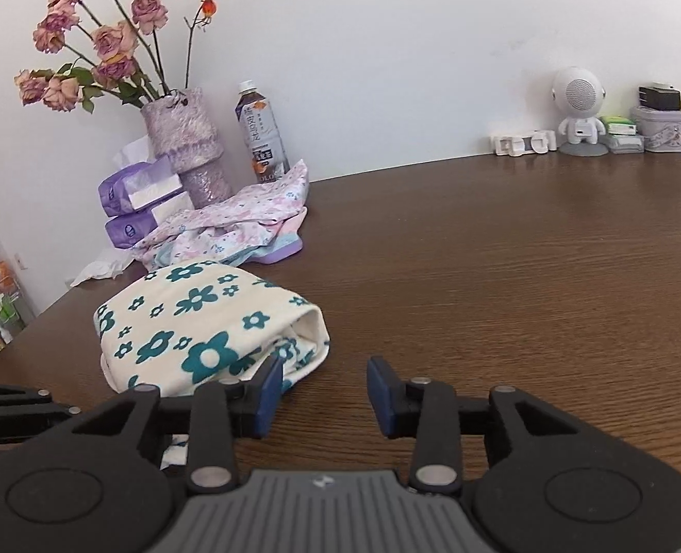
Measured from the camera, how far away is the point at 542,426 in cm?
7.6

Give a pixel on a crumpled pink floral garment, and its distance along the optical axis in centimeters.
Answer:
(228,226), 45.9 centimeters

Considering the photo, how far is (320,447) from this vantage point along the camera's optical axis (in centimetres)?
18.7

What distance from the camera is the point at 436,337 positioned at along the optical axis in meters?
0.241

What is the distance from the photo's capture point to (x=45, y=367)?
0.336 meters

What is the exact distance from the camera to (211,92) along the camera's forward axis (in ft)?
2.180

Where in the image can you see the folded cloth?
[202,330]

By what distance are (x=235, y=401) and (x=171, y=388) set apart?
3.85 inches

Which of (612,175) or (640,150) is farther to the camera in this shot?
(640,150)

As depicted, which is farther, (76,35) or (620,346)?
(76,35)

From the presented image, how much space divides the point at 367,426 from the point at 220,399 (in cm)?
12.8

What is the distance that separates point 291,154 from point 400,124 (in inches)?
8.29

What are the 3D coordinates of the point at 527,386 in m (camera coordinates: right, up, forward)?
(0.100, -0.059, 0.183)

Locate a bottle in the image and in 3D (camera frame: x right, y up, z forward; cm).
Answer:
[261,133], at (-13.5, 24.6, 62.3)

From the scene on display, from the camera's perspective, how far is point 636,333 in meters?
0.182

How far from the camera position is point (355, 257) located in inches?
14.65

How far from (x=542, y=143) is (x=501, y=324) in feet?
1.391

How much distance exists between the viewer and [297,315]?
204 mm

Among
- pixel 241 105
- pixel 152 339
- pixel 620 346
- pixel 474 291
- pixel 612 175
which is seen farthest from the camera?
pixel 241 105

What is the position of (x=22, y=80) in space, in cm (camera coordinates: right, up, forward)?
(-62.8, 39.1, 49.2)
